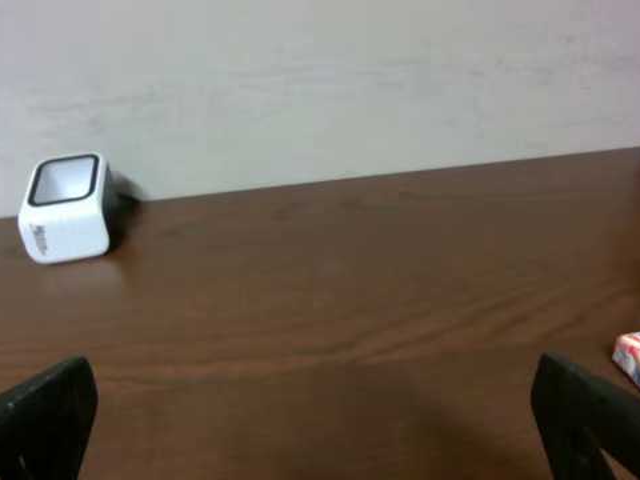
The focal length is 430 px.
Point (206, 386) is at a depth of 31.7 centimetres.
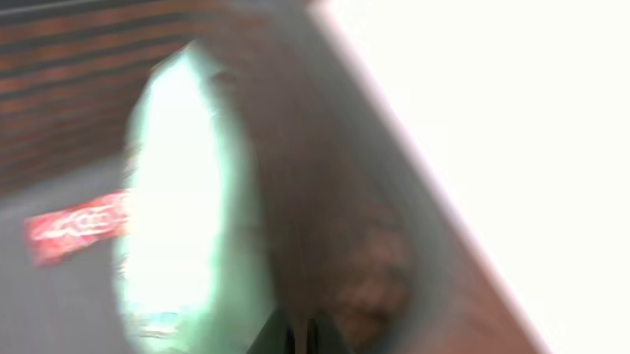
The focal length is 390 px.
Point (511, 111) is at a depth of 54.8 centimetres.
